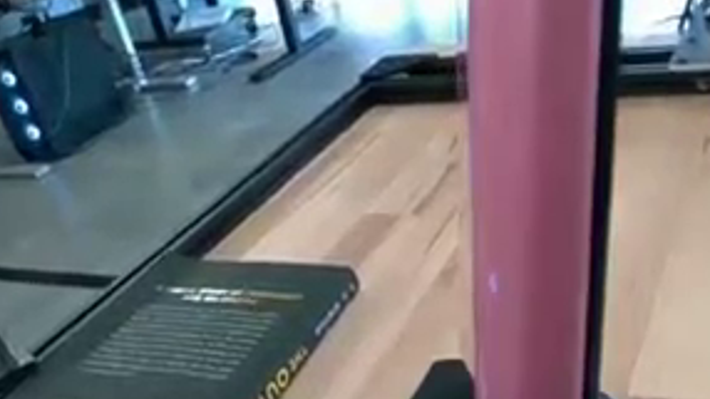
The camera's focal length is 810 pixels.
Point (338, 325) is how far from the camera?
Estimated at 45.8 centimeters.
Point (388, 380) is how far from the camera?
Estimated at 40.1 centimeters.
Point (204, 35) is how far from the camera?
Estimated at 451.7 centimeters.
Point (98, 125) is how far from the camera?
Estimated at 385.7 centimeters.
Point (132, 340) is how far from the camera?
Estimated at 46.7 centimeters.
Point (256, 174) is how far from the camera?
Estimated at 65.2 centimeters.
